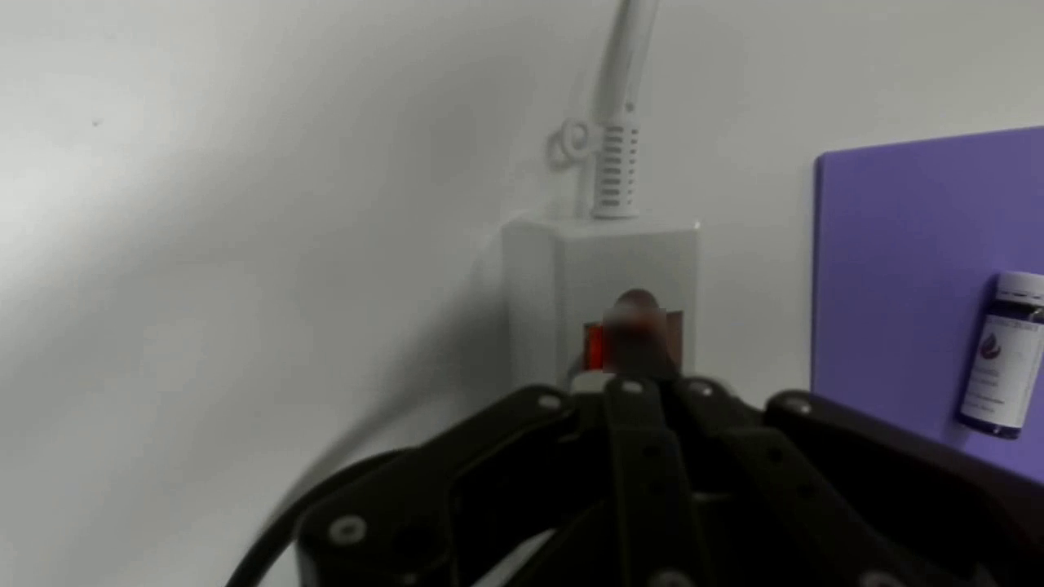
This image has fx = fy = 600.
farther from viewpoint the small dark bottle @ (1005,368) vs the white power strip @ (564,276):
the small dark bottle
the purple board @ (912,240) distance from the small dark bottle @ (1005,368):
8.1 centimeters
